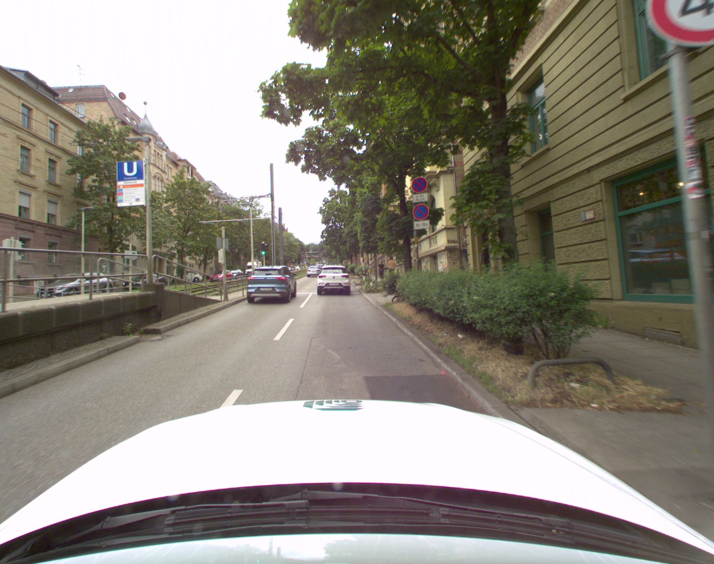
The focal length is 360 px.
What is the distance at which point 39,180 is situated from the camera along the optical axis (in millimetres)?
26540

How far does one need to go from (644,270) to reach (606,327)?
428cm

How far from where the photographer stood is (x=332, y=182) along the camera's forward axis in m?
11.2

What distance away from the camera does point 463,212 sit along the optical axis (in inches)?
211

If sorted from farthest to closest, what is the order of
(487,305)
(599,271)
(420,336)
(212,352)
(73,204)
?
(73,204) > (599,271) > (420,336) > (212,352) > (487,305)

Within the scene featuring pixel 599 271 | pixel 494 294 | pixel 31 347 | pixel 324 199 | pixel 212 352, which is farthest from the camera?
pixel 324 199

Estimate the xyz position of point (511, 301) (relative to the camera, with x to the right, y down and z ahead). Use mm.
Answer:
(1648, 202, 4096)

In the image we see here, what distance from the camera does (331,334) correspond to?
8017 millimetres

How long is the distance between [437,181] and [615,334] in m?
12.4

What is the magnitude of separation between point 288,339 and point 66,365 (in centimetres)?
376

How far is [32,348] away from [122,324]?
2.26m

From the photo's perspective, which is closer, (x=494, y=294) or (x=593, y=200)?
(x=494, y=294)

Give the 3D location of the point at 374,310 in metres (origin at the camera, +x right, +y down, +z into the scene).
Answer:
(0.54, 0.93, 12.49)

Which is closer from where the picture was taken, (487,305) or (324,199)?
(487,305)

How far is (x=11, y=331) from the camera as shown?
458 centimetres

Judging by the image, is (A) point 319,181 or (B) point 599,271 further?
(A) point 319,181

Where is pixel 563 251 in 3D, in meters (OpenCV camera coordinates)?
(4.66, -0.70, 8.64)

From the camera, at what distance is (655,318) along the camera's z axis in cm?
640

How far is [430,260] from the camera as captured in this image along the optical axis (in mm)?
20120

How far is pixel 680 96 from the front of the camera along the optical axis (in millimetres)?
2276

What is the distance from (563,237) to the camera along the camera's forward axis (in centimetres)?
862

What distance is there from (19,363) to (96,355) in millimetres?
1107

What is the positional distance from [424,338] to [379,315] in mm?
4301
